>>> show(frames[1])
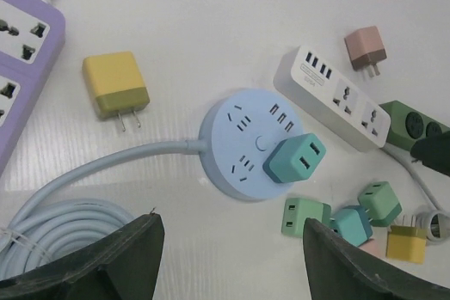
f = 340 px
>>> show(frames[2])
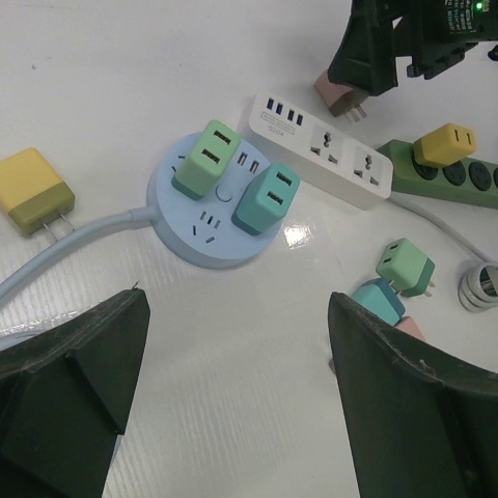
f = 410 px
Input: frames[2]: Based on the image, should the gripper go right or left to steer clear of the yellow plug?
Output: left
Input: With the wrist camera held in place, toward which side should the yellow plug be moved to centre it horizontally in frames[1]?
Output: left
